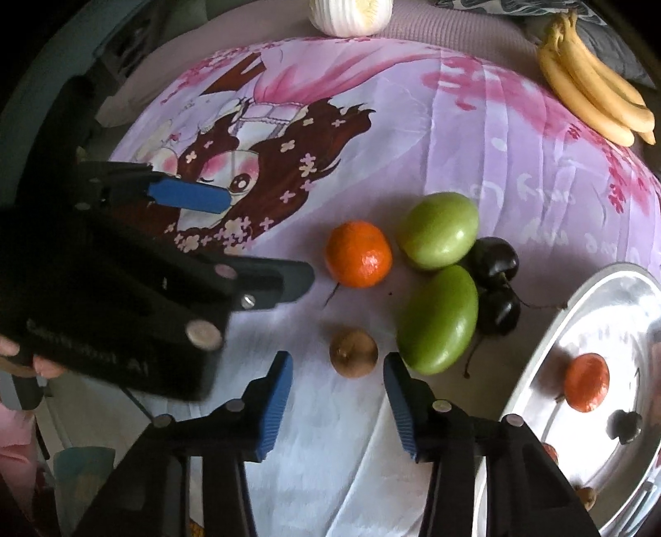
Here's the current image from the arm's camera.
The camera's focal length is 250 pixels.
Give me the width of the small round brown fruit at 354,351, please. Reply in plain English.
The small round brown fruit at 354,351 measures 2.4 centimeters across.
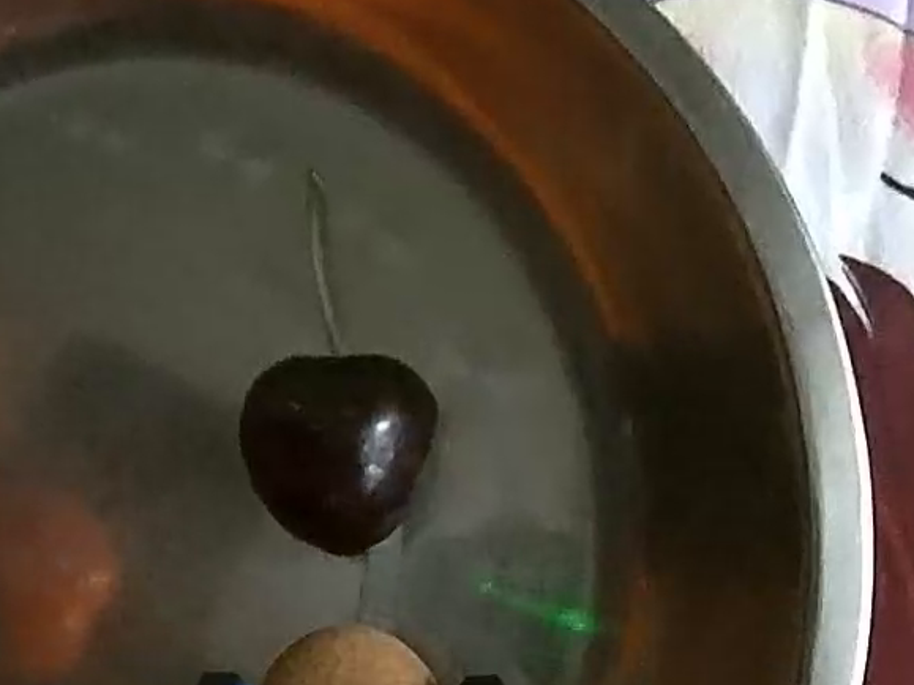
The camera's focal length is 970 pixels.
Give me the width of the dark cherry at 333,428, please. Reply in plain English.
The dark cherry at 333,428 measures 2.7 centimeters across.
